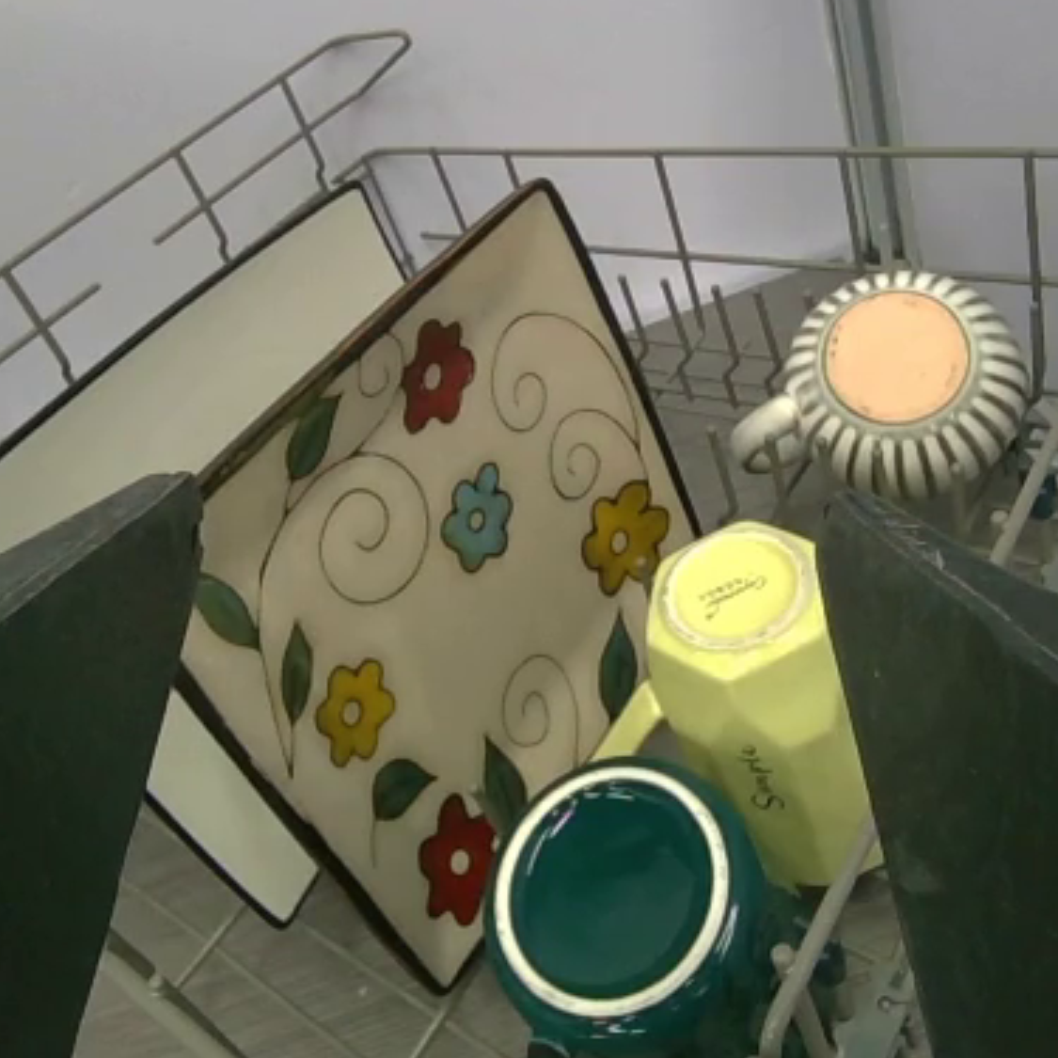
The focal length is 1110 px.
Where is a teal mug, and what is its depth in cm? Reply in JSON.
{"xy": [636, 918], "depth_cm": 29.7}
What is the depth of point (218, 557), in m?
0.31
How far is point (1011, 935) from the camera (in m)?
0.09
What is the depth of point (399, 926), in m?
0.36
